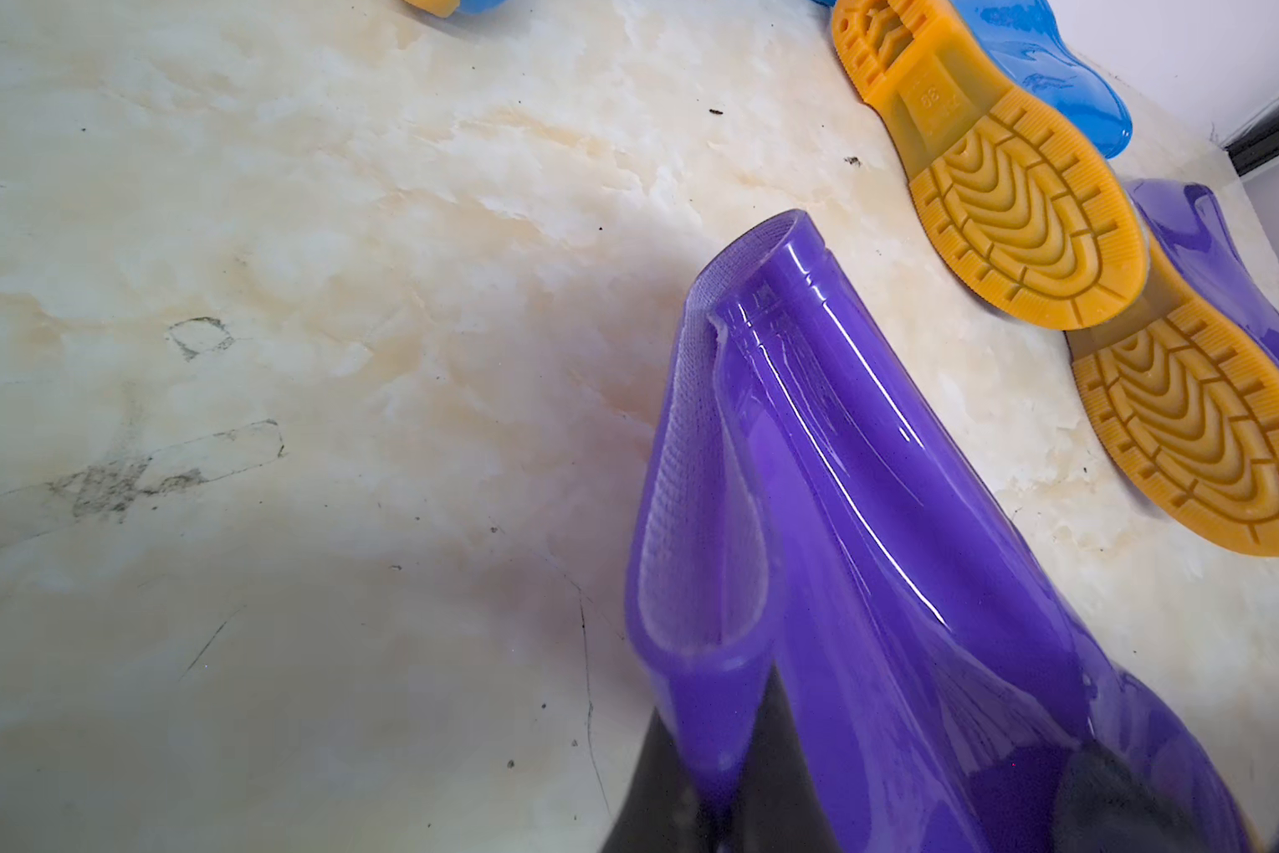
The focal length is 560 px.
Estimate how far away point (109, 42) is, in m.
0.18
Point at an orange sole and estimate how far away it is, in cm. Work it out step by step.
Position in the image: (1023, 208)
Edges: (833, 14), (1122, 310)
Size in pixels = √((1122 − 833)² + (310 − 14)²) = 414 px
True size ≈ 23.6 cm
Depth = focal length × true size ÷ size in pixels = 560 × 23.6 ÷ 414 = 31.9 cm
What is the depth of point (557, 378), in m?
0.20
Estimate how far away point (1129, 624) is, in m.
0.28
